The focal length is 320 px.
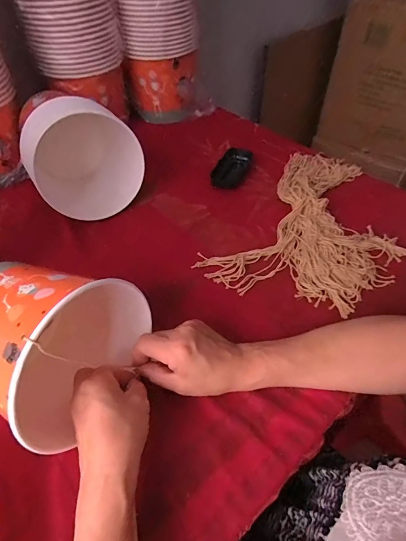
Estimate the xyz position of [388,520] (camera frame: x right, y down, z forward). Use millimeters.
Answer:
(124, 168, 204)

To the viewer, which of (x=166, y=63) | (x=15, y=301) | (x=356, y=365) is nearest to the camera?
(x=15, y=301)

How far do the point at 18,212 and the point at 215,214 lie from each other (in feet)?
1.081

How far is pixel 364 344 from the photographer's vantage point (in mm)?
328

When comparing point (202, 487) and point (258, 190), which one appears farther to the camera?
point (258, 190)

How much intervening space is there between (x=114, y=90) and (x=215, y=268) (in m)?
0.452

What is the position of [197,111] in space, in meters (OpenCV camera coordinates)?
(-0.013, -0.364, 0.785)

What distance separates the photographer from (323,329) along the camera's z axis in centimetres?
35.0

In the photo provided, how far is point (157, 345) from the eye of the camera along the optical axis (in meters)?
0.320

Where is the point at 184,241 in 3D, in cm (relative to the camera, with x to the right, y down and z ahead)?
(-2.9, -4.4, 51.8)

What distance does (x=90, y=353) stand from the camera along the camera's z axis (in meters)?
0.349

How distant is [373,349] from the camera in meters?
0.325

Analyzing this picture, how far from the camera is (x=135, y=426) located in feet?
0.899

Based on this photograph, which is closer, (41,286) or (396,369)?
(41,286)

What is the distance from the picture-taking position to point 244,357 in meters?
0.340

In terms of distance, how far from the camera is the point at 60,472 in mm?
304

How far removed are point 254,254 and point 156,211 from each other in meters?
0.192

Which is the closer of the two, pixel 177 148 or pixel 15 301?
pixel 15 301

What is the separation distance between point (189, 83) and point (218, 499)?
763mm

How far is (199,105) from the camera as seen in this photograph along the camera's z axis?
2.547 feet

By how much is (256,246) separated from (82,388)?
328 mm

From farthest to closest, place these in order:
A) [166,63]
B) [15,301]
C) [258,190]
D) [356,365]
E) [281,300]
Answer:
[166,63] > [258,190] > [281,300] > [356,365] > [15,301]

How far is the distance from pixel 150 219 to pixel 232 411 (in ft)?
1.121
